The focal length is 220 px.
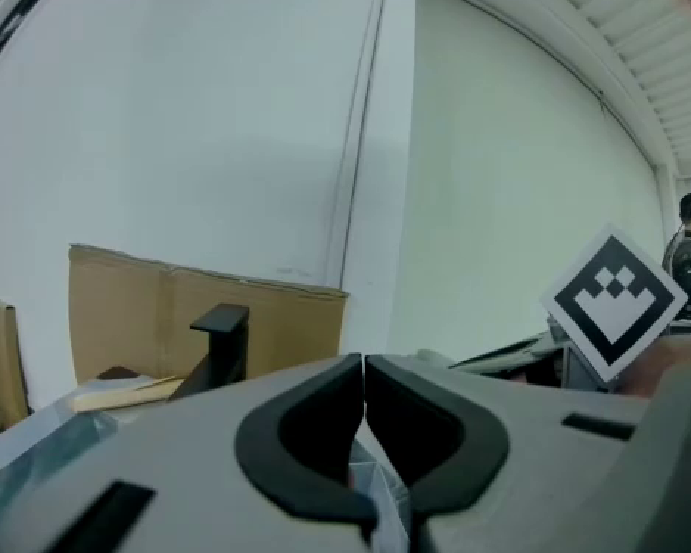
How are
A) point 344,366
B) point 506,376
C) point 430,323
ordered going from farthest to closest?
1. point 430,323
2. point 506,376
3. point 344,366

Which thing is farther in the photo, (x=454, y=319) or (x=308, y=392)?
(x=454, y=319)

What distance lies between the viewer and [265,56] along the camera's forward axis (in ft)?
1.17

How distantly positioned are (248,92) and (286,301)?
1.449 feet

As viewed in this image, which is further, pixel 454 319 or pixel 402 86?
pixel 454 319

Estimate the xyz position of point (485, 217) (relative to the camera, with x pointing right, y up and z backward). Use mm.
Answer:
(492, 200, -674)

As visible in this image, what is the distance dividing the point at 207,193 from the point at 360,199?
291mm

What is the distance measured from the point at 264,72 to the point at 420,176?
0.52 m

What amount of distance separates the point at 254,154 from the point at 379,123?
256 millimetres

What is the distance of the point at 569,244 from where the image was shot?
0.76 metres

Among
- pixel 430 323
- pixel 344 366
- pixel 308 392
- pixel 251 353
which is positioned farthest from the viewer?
pixel 430 323

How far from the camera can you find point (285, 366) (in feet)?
1.22

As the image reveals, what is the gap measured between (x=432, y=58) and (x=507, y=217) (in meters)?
0.73

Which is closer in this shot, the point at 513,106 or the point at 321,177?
the point at 321,177

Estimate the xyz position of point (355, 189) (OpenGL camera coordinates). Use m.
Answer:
(0.018, 0.159, -0.387)

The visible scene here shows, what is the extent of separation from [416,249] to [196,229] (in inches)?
22.05

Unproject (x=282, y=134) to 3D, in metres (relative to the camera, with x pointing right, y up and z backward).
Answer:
(-0.130, 0.275, -0.381)

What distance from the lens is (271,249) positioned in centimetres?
39.4

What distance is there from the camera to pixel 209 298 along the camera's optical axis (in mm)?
354

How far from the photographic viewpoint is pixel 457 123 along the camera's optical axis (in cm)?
64.0

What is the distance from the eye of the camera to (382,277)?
1.299ft

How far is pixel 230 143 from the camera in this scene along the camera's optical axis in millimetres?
368

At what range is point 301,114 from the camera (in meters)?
0.38
